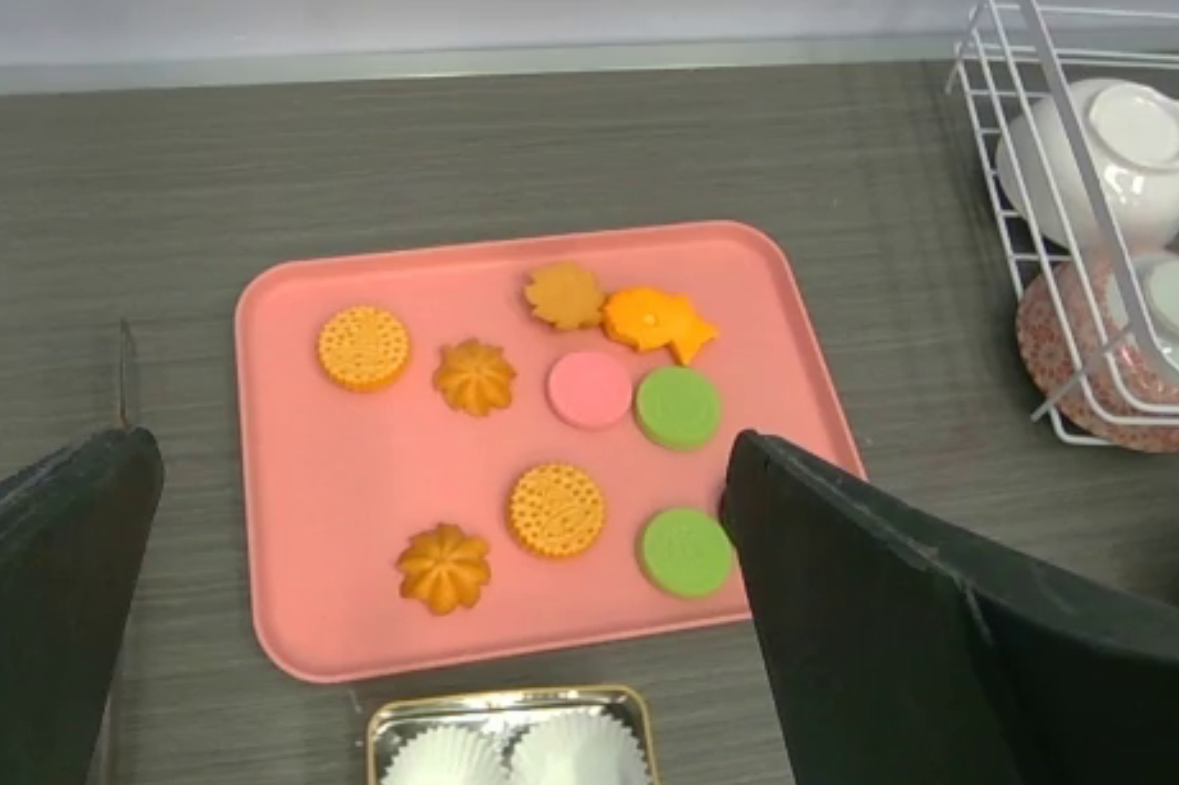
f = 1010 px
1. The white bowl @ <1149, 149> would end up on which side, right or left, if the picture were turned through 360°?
right
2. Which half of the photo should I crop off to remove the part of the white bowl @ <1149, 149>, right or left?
right
